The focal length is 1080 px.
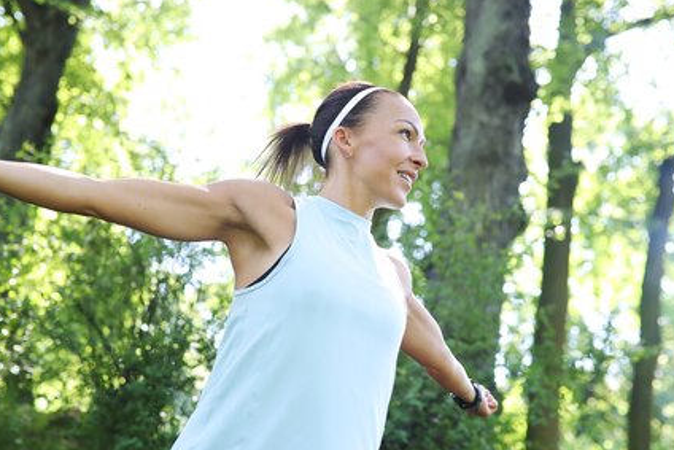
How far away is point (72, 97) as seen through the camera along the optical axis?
1527 centimetres

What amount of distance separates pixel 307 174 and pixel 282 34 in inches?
620

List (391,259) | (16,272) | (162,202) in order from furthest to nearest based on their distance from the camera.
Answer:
(16,272) → (391,259) → (162,202)

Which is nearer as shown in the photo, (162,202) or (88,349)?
(162,202)

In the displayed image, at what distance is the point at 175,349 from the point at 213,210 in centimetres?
387

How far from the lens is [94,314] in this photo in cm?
657

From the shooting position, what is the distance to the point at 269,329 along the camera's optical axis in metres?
2.55

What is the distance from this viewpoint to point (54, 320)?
636 centimetres

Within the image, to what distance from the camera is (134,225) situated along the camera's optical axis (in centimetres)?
257

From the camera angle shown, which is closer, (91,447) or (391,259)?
(391,259)

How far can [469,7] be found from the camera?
434 inches

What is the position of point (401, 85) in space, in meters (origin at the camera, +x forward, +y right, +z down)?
(17.90, 1.06, -2.31)

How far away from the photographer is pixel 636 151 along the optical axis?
17.7m

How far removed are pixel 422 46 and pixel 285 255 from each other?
15.9m

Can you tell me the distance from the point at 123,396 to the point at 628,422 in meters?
10.2

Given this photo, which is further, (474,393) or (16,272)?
(16,272)

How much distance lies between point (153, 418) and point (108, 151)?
6.99 feet

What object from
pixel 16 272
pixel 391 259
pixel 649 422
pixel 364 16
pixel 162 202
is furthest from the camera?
pixel 364 16

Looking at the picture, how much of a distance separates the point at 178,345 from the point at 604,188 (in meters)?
14.4

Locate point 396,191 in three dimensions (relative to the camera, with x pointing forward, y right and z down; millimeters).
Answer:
(2980, 164, -92)

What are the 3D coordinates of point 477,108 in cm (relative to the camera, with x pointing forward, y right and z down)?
(1021, 132, -109)

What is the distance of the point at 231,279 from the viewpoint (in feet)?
22.3

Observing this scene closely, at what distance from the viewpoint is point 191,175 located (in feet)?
23.2
